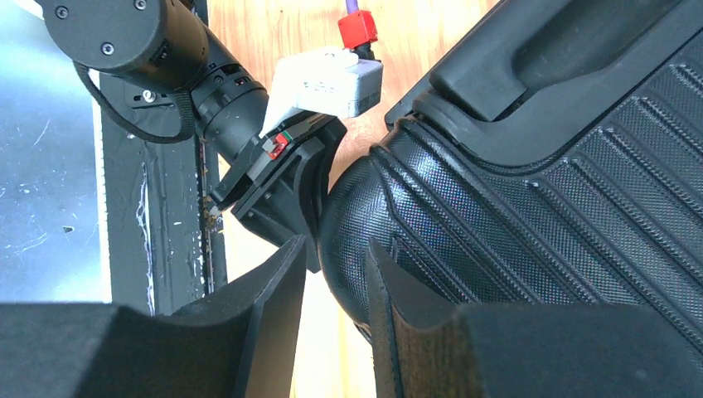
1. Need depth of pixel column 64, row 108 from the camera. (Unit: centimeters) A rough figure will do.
43
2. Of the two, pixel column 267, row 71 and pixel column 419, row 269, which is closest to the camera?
pixel column 419, row 269
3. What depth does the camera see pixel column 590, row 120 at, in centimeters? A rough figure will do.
16
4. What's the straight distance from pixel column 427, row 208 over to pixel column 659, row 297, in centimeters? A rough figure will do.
10
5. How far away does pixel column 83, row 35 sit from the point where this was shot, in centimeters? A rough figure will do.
17
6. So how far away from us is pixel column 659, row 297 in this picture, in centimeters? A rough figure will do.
15
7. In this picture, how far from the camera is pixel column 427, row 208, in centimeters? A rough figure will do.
17
